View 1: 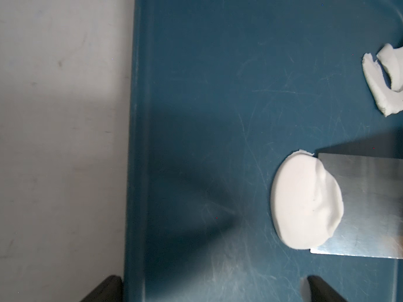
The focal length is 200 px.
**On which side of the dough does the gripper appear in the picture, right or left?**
left

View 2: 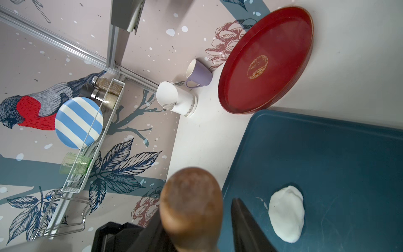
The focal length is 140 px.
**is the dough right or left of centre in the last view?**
right

